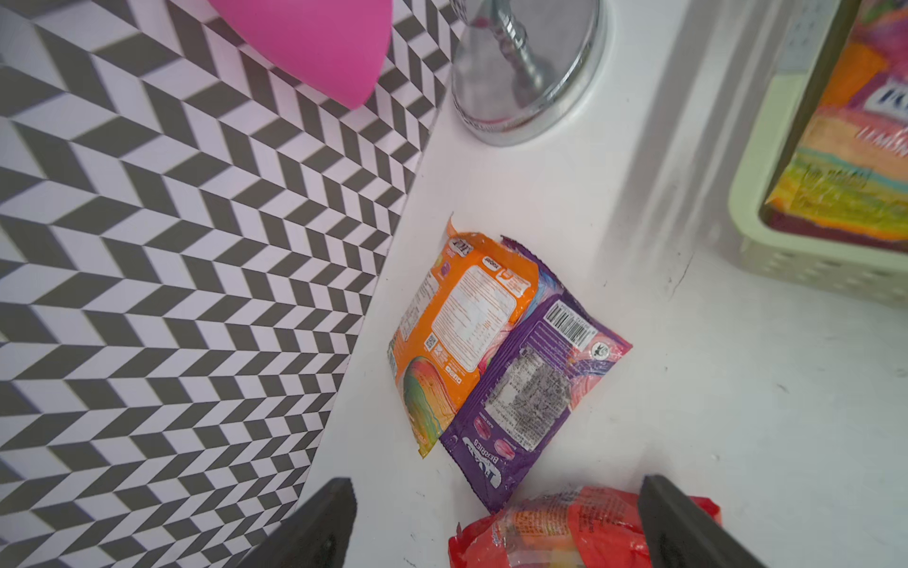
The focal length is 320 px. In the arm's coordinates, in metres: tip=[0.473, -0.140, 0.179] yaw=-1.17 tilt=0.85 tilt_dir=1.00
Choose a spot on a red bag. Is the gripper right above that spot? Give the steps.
Red bag: pixel (572, 529)
Going straight down, the gripper lands at: (601, 418)
Error right in the picture ≈ -0.007 m
Error up in the picture ≈ -0.050 m
Picture right, in the arm's axes = (cos(yaw), sin(yaw)) = (cos(-1.17), sin(-1.17)) = (0.390, -0.921)
Picture up, in the arm's axes = (-sin(yaw), cos(yaw)) = (0.921, 0.390)
Move = error right * picture right + error up * picture up = -0.007 * (0.390, -0.921) + (-0.050) * (0.921, 0.390) = (-0.049, -0.013) m
Target = tip + move = (0.473, -0.140) + (-0.049, -0.013) = (0.424, -0.153) m
Length of the move = sqrt((-0.049)^2 + (-0.013)^2) = 0.051 m
Lined up (within 0.02 m)? 0.051 >= 0.02, so no
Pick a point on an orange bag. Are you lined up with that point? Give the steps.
Orange bag: pixel (480, 285)
Going straight down, the gripper lands at: (601, 418)
Error right in the picture ≈ -0.070 m
Error up in the picture ≈ 0.091 m
Picture right, in the arm's axes = (cos(yaw), sin(yaw)) = (cos(-1.17), sin(-1.17)) = (0.390, -0.921)
Picture up, in the arm's axes = (-sin(yaw), cos(yaw)) = (0.921, 0.390)
Move = error right * picture right + error up * picture up = -0.070 * (0.390, -0.921) + 0.091 * (0.921, 0.390) = (0.057, 0.100) m
Target = tip + move = (0.473, -0.140) + (0.057, 0.100) = (0.530, -0.040) m
Length of the move = sqrt(0.057^2 + 0.100^2) = 0.115 m
Lined up (within 0.02 m)? 0.115 >= 0.02, so no
